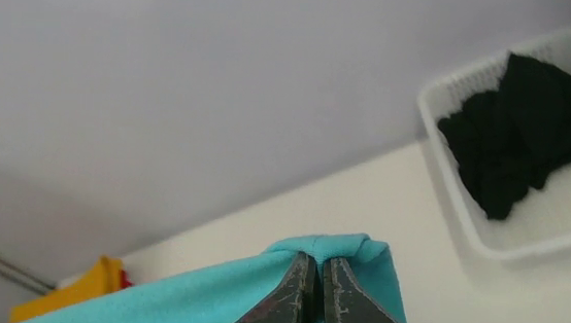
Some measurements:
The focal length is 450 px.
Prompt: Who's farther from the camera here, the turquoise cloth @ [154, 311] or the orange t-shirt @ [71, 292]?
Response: The orange t-shirt

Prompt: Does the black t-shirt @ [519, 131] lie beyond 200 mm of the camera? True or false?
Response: True

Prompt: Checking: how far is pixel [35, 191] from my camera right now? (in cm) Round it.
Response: Approximately 88 cm

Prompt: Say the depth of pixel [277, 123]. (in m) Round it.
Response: Approximately 0.77 m

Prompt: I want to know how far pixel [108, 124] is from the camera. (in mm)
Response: Approximately 774 mm

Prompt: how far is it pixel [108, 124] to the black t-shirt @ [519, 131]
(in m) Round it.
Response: Approximately 0.63 m

